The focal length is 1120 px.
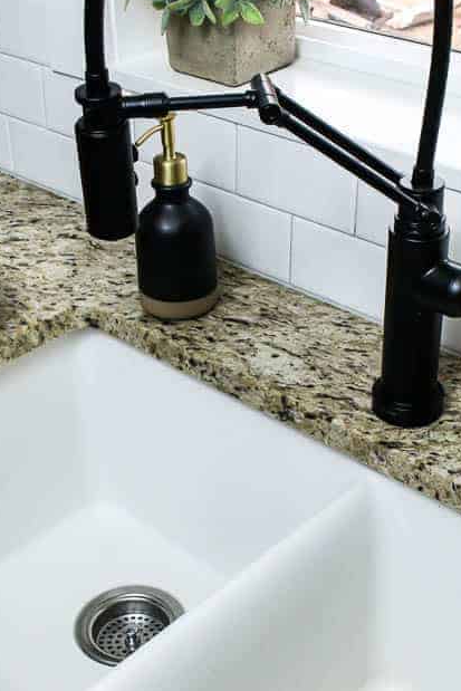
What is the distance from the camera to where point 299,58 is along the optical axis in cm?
140

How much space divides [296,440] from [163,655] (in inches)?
12.8

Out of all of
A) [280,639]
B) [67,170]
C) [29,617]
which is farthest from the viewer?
[67,170]

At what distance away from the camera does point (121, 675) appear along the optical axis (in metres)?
0.85

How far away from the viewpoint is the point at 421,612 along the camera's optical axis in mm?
1084

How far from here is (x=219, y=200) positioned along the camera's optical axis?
1.35 metres

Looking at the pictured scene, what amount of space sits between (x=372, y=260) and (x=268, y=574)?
0.39 meters

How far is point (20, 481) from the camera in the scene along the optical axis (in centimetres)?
128

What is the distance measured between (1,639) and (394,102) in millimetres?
733

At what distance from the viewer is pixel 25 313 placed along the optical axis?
127cm

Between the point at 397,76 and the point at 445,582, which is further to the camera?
the point at 397,76

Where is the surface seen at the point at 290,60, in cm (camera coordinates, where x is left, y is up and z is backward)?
(-7, 35, -139)

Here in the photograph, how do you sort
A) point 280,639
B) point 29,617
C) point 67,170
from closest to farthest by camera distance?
point 280,639, point 29,617, point 67,170

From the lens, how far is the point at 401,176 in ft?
3.24

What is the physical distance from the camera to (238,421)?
119 cm

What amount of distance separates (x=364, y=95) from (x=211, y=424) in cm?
42

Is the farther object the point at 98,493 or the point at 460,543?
the point at 98,493

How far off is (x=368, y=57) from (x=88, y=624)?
28.4 inches

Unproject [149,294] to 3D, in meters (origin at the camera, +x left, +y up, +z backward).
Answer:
(0.09, 0.06, -1.25)

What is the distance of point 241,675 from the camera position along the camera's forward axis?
956mm

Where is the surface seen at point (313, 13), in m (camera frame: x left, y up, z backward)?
(-0.10, 0.40, -1.39)

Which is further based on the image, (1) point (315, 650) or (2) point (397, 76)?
(2) point (397, 76)

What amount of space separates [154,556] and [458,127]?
58 cm
